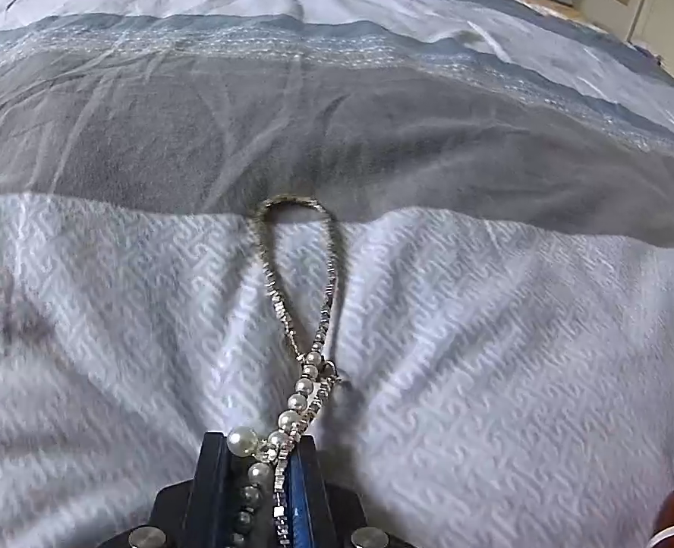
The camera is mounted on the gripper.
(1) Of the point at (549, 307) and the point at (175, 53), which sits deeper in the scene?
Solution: point at (175, 53)
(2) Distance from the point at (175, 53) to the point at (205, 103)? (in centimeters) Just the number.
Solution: 8.0
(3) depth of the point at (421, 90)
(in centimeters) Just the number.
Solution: 27.4
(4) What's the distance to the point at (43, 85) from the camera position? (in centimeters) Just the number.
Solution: 20.4
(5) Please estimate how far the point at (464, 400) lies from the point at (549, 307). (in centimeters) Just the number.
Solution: 6.0
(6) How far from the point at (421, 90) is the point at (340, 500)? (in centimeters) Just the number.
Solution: 25.2
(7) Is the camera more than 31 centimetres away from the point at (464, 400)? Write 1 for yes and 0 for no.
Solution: 0
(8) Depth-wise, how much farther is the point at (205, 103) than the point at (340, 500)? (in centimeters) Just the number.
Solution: 12.3
